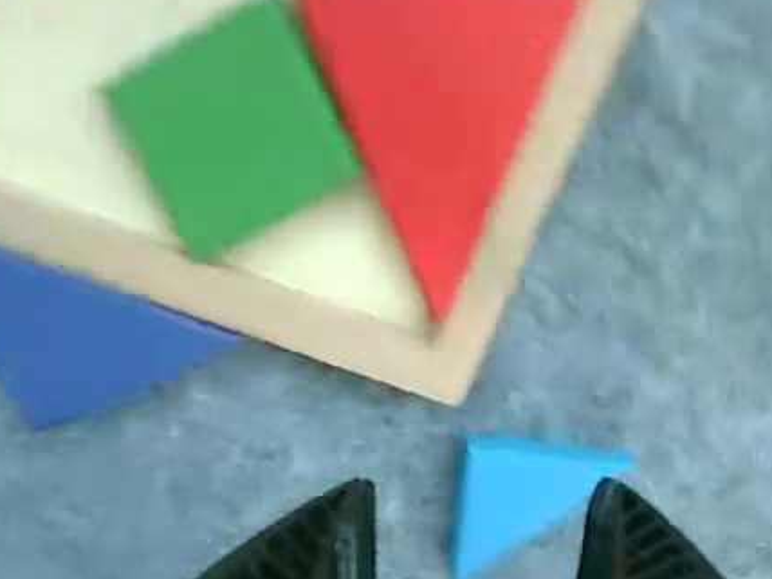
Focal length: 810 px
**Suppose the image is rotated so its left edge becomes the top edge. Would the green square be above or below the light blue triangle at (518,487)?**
above

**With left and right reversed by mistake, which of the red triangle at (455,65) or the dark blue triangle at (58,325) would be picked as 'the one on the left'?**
the red triangle

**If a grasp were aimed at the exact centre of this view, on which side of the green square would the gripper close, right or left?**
right

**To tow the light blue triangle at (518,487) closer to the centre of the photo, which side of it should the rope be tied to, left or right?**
left

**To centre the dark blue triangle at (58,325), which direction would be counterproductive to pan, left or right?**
right

